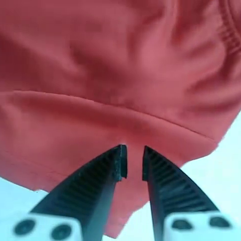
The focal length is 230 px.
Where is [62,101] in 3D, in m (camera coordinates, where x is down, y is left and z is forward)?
(-0.012, 0.037, 0.150)

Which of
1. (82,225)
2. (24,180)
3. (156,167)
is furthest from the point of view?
(24,180)

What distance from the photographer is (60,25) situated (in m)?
0.137

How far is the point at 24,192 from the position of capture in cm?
16.3

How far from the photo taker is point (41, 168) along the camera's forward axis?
161 millimetres

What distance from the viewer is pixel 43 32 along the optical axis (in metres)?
0.140

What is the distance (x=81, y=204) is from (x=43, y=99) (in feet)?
0.272

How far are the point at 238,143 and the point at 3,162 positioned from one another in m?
0.161

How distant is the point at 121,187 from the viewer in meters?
0.163

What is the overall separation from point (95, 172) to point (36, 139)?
65 mm

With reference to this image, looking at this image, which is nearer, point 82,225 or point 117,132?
point 82,225

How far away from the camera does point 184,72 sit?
0.143 metres

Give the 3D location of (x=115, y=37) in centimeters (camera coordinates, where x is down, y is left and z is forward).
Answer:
(-5.0, 0.3, 13.8)

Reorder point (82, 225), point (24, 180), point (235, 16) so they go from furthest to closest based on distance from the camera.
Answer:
point (24, 180), point (235, 16), point (82, 225)

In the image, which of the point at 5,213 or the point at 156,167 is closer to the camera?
the point at 156,167

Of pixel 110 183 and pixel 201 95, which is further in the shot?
pixel 201 95

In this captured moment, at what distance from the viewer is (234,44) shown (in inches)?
5.43

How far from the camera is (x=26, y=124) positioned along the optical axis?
0.153 meters

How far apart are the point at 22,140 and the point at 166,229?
0.118 metres

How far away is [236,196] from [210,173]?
0.096 ft

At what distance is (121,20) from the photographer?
0.445 feet

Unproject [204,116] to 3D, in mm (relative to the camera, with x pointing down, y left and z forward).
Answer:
(-3, -57, 149)

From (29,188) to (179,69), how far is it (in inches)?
5.11
